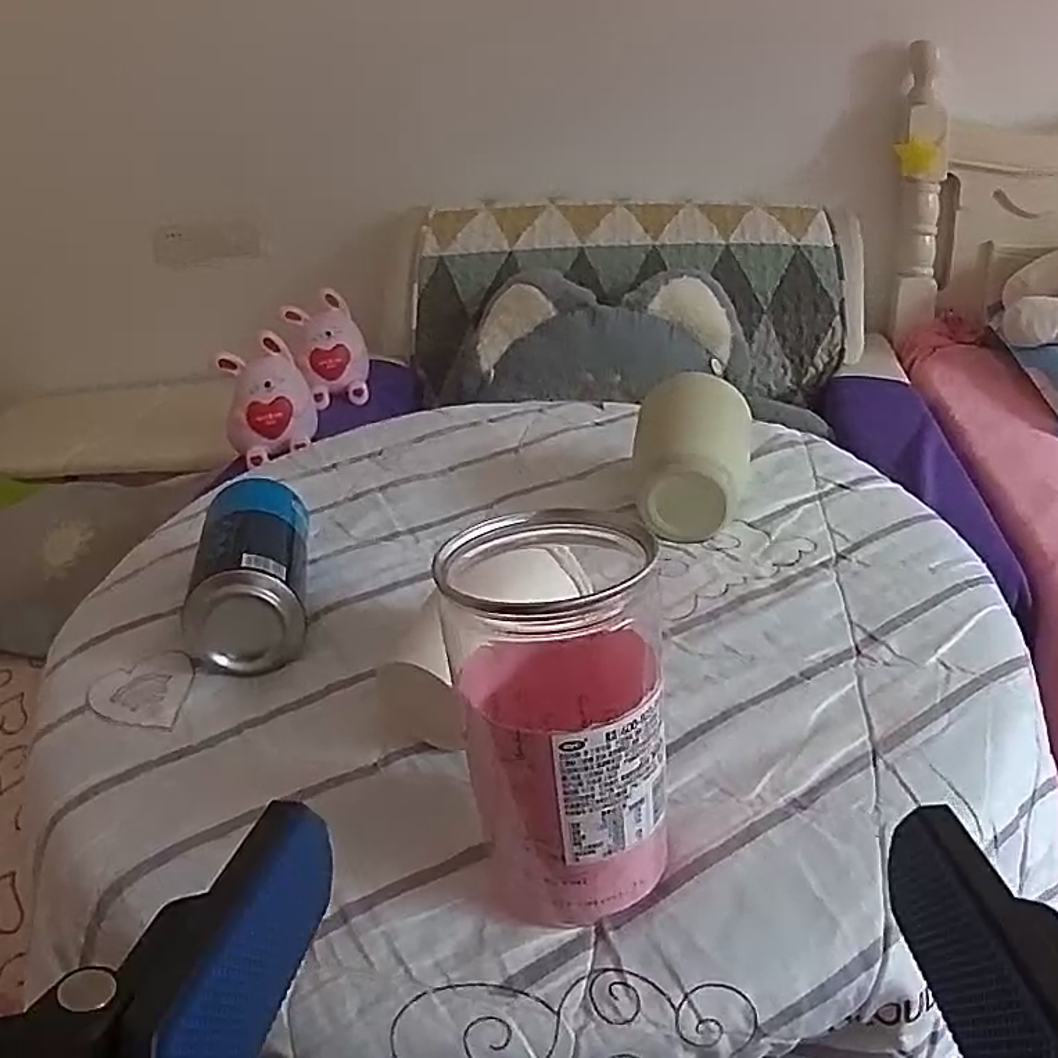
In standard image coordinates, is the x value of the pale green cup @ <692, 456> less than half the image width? No
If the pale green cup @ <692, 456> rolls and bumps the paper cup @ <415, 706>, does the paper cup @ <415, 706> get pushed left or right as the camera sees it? Left
